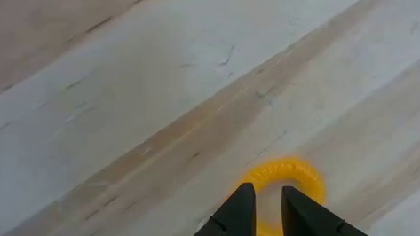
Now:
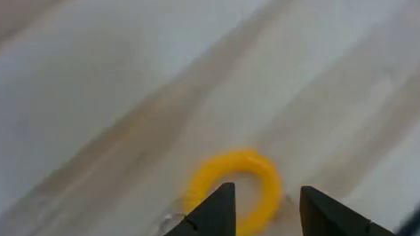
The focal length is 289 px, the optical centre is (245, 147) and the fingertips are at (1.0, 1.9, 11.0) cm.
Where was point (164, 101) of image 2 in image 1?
[222, 106]
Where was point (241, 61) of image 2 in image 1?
[303, 72]
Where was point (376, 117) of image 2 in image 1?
out of view
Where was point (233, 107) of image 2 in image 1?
[288, 116]
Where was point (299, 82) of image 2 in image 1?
[355, 97]
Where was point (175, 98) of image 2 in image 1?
[233, 104]
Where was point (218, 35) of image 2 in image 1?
[284, 46]
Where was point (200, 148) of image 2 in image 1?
[251, 154]
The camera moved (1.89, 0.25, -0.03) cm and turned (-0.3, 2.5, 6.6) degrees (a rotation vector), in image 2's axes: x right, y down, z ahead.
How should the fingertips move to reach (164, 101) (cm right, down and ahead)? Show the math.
In image 1: (222, 106)
Lens distortion: small
Without the rotation = (222, 106) rotated by (0.3, -2.5, -6.6) degrees = (205, 108)
Shift in x = 205 - 164 = 41 px
Pixels from centre = 205 - 245 = -40 px
Depth = (focal length * move right - pixels from centre * move ahead) / shift = (289 * 1.89 - (-40) * (-0.03)) / 41 = (546.21 - 1.2) / 41 = 545.01 / 41 = 13.3 cm
Right of the camera = (x - centre x) * depth / focal length = (164 - 245) * 13.3 / 289 = -3.7 cm
Down from the camera = (y - centre y) * depth / focal length = (101 - 147) * 13.3 / 289 = -2.1 cm
From the fingertips = (right, down, depth) - fingertips = (-3.7, -2.1, 13.3) - (1.0, 1.9, 11.0) = (-4.7, -4.0, 2.3) cm
Between the fingers? no
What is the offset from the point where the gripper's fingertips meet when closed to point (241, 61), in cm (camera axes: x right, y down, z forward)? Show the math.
In image 1: (303, 72)
Lens distortion: small
Without the rotation = (303, 72) rotated by (0.3, -2.5, -6.6) degrees = (281, 66)
Shift in x = 281 - 241 = 40 px
Pixels from centre = 281 - 245 = 36 px
Depth = (focal length * move right - pixels from centre * move ahead) / shift = (289 * 1.89 - 36 * (-0.03)) / 40 = (546.21 - (-1.08)) / 40 = 547.29 / 40 = 13.7 cm
Right of the camera = (x - centre x) * depth / focal length = (241 - 245) * 13.7 / 289 = -0.2 cm
Down from the camera = (y - centre y) * depth / focal length = (61 - 147) * 13.7 / 289 = -4.1 cm
From the fingertips = (right, down, depth) - fingertips = (-0.2, -4.1, 13.7) - (1.0, 1.9, 11.0) = (-1.2, -6.0, 2.7) cm
Between the fingers? no
